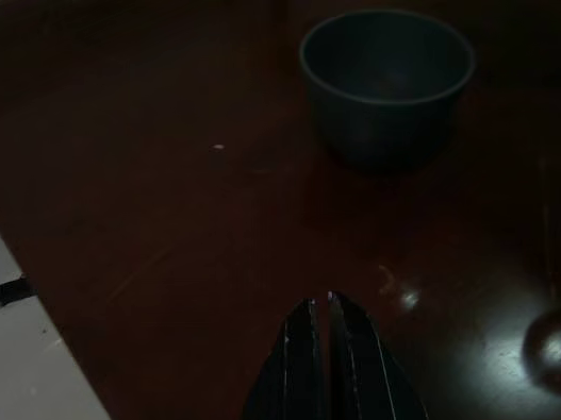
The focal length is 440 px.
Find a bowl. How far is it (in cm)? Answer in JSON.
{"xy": [385, 76], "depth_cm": 29.3}
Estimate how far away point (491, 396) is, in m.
0.20
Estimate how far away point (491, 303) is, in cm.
22.3
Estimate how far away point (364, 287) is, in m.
0.23
